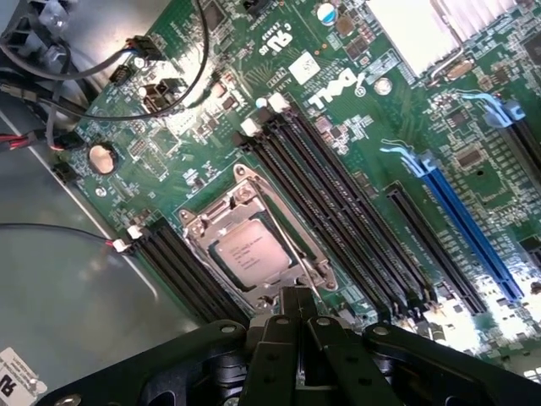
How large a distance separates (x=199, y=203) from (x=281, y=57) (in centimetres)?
10.8

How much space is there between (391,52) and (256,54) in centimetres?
7.0

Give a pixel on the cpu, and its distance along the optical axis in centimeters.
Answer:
[251,250], 22.0 centimeters

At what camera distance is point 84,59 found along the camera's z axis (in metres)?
0.228

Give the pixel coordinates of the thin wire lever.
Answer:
(297, 254)

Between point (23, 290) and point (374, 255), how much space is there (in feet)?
0.689

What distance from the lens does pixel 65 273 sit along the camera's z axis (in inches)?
8.58

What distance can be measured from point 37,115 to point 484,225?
1.039ft

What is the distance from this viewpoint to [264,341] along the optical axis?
9.5 centimetres

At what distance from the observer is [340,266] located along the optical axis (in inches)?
8.46

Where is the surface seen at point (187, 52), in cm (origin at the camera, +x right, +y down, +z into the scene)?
(-4.8, -9.0, 19.2)

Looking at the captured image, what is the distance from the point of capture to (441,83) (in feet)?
0.530

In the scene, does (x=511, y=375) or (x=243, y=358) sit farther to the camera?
(x=243, y=358)

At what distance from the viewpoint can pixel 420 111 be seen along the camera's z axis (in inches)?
6.64

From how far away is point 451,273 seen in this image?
0.185 m

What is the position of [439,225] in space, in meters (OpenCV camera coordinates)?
(0.096, 0.011, 0.187)

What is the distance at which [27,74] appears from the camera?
0.765ft

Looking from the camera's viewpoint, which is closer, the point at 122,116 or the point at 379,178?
the point at 379,178

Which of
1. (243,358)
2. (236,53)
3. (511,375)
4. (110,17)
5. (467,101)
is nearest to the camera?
(511,375)
